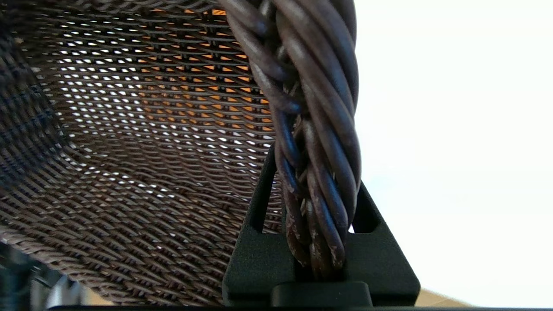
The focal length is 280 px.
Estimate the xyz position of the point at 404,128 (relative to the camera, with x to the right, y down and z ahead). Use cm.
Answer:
(19.1, -4.2, 41.7)

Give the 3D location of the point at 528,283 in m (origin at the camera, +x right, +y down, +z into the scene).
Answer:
(0.329, 0.166, 0.365)

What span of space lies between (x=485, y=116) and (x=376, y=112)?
14.1 cm

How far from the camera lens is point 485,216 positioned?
38.0cm

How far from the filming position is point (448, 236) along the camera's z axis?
399 millimetres

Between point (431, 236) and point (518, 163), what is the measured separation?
0.148m

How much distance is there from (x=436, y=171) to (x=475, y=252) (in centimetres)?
12.4

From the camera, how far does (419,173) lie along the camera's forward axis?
412 millimetres

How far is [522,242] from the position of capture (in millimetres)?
366

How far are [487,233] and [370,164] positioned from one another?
0.588 feet

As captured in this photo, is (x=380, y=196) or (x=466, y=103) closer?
(x=466, y=103)

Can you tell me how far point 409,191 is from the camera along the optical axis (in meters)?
0.418

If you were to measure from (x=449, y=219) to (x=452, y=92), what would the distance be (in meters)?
0.180

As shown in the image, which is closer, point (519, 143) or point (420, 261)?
point (519, 143)

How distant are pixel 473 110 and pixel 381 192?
168 millimetres

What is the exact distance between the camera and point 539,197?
14.04 inches

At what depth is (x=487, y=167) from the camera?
1.237 ft

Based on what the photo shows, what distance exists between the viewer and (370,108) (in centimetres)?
43.4

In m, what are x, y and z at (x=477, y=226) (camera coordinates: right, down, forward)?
(0.279, 0.097, 0.385)

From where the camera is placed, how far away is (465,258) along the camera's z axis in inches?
15.43
